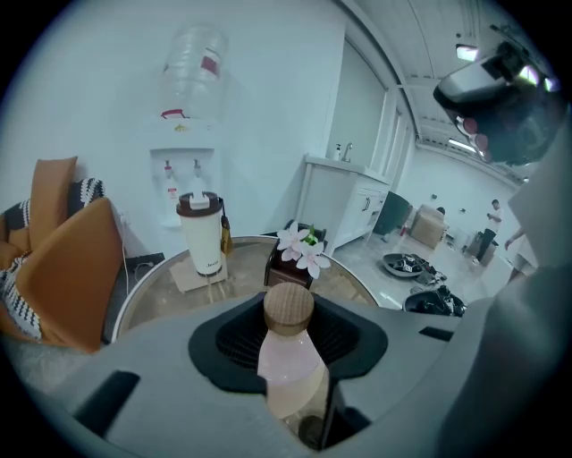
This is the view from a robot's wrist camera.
Compute the depth of the white tumbler in camera coordinates. Don't guess: give unknown if it isn't shown.
Approx. 9.3 inches.
